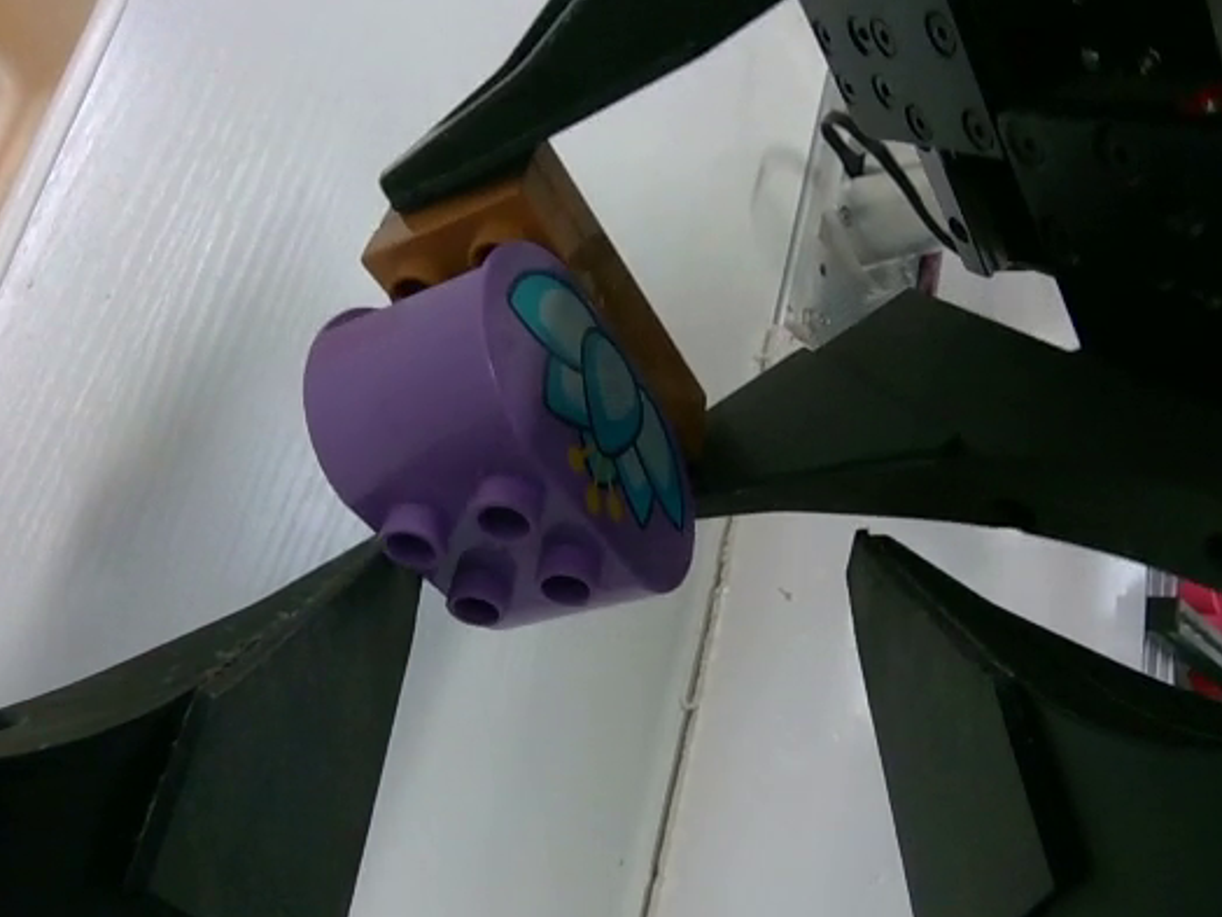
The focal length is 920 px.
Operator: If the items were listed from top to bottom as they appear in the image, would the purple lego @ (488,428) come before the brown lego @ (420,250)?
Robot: no
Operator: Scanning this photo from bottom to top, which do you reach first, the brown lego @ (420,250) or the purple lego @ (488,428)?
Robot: the purple lego
